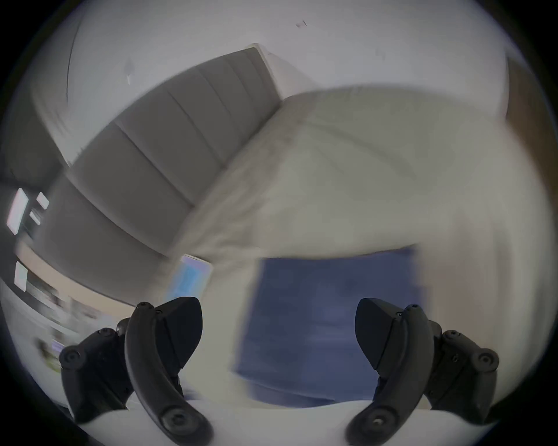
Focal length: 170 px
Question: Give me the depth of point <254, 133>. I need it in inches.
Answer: That's 23.0 in.

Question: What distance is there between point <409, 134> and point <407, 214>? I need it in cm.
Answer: Best guess: 26.8 cm.

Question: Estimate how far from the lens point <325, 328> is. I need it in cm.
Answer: 18.1 cm from the camera.

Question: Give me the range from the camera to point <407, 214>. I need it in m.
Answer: Maybe 0.220 m.

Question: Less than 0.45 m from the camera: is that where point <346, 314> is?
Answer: yes

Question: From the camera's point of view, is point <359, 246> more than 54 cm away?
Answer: no

